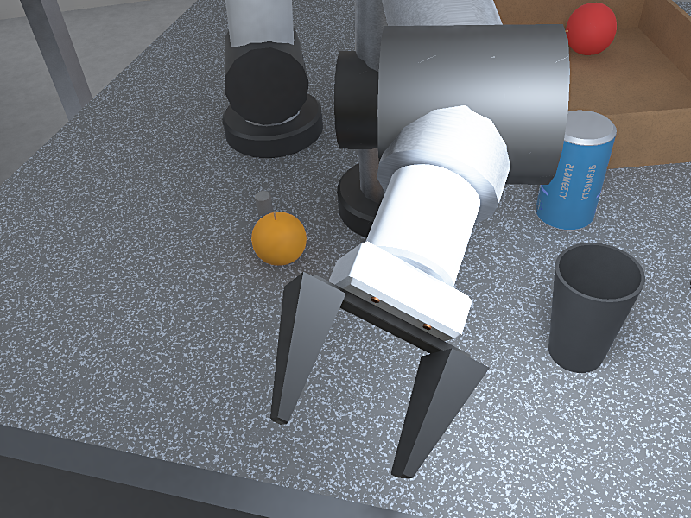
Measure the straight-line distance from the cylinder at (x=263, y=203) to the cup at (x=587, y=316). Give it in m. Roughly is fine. Around 0.40 metres, point to point.
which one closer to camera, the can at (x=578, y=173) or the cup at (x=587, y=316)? Should be the cup.
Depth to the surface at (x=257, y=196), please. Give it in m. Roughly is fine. The surface at (x=257, y=196) sits about 0.77 metres away.
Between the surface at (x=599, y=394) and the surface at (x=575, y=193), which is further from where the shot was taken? I think the surface at (x=575, y=193).
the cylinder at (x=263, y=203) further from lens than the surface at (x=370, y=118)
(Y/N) Y
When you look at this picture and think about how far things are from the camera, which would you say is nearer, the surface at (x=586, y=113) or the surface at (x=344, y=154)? I'd say the surface at (x=586, y=113).
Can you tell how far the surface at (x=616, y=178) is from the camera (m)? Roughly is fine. 0.80 metres.
